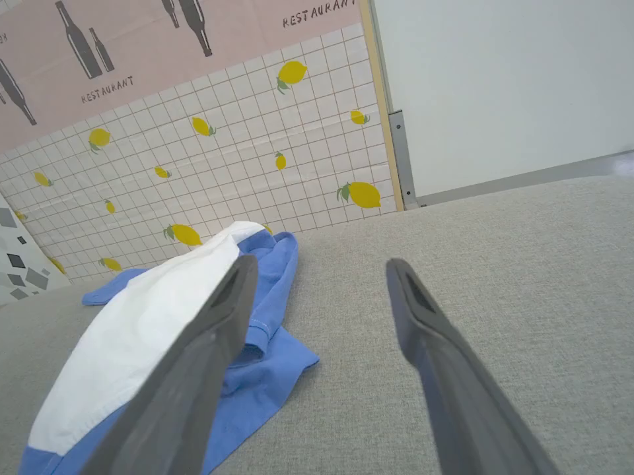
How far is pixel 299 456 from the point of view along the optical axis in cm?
17.7

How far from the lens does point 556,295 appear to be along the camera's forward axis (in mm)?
241

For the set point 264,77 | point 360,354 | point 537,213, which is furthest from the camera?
point 264,77

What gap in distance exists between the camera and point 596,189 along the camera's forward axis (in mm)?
366

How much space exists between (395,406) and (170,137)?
0.93 meters

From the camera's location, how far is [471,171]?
1057mm

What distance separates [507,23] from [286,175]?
0.72 metres

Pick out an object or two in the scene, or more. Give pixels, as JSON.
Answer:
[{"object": "garment", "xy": [151, 324]}]

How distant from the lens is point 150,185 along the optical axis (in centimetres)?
98.8

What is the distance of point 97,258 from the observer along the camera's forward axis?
115.8cm

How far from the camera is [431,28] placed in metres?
0.88

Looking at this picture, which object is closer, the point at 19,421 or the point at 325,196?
the point at 19,421

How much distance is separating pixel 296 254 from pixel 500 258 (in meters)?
0.19

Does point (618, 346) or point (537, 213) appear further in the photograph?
point (537, 213)

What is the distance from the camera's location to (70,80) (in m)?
0.85

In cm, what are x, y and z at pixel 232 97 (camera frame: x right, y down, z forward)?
(-21.9, -36.5, 83.9)

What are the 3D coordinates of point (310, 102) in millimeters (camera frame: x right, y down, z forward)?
(-17, -344, 824)

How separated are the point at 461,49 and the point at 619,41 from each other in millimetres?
419
